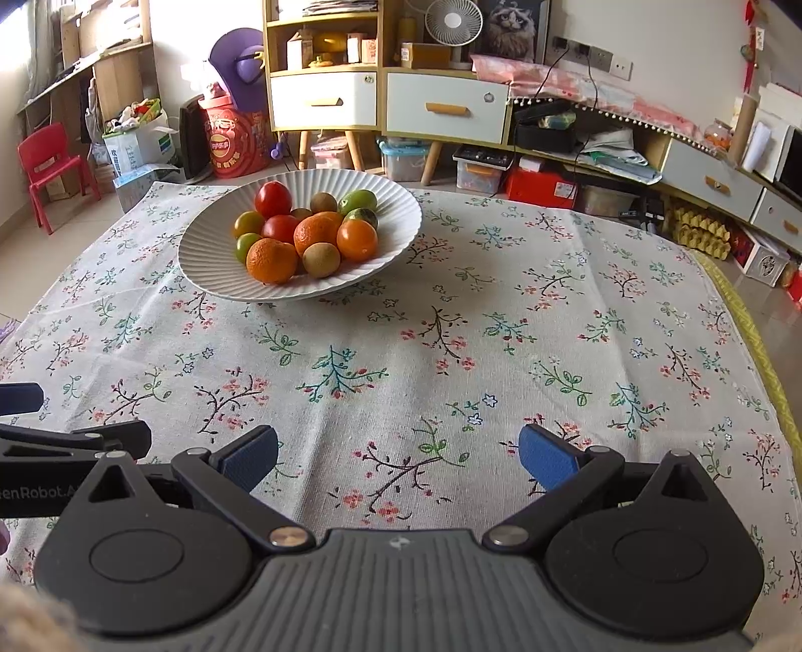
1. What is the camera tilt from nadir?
45°
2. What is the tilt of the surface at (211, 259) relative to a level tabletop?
28°
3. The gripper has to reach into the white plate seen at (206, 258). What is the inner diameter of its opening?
194mm
